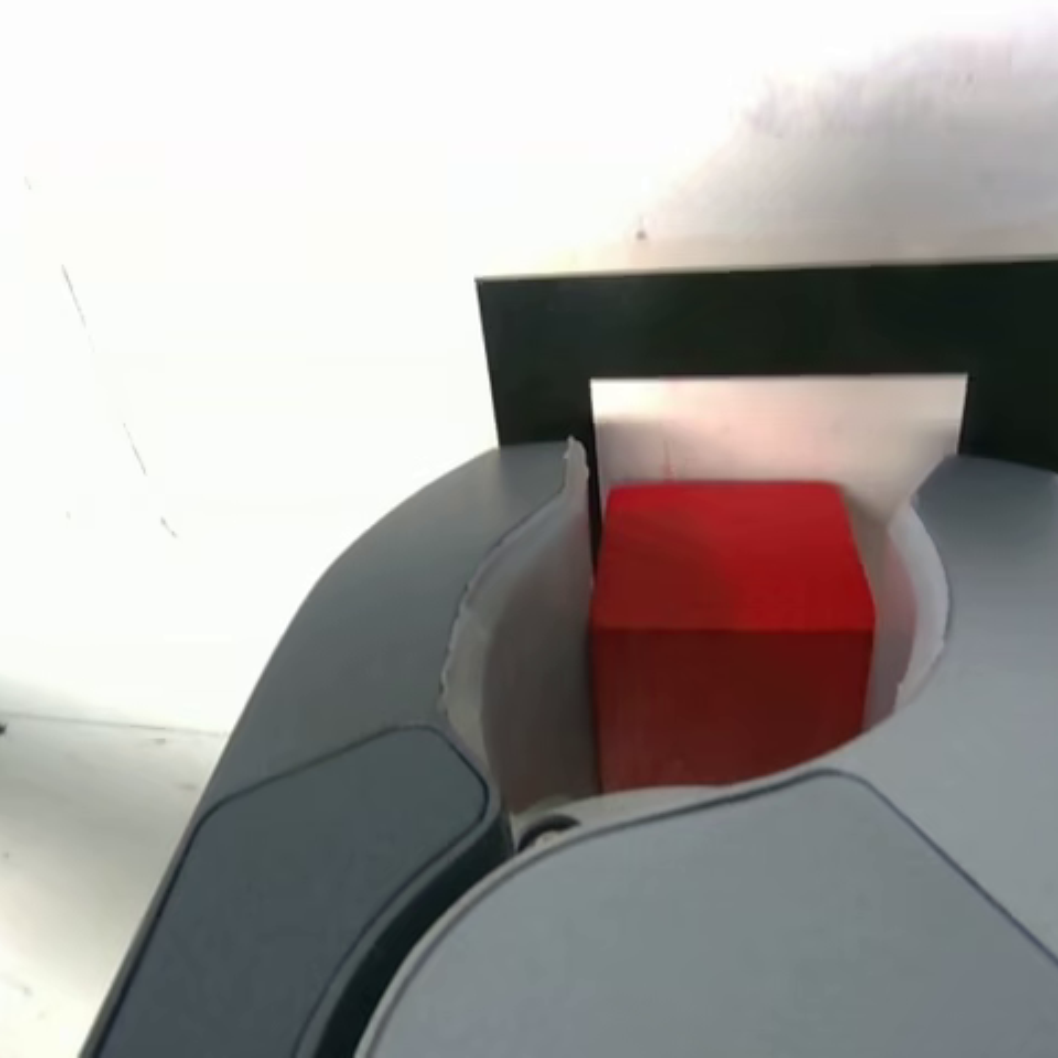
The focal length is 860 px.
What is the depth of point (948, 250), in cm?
12.7
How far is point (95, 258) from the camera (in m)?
0.154
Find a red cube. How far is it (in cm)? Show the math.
Location: (732, 600)
Endpoints: (591, 639), (870, 624)
Apparent size = sqrt((870 - 591)^2 + (639 - 624)^2) = 279 px
Real size: about 3.9 cm
Distance = focal length * real size / apparent size = 860 * 3.9 / 279 = 12.0 cm
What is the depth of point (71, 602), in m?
0.201
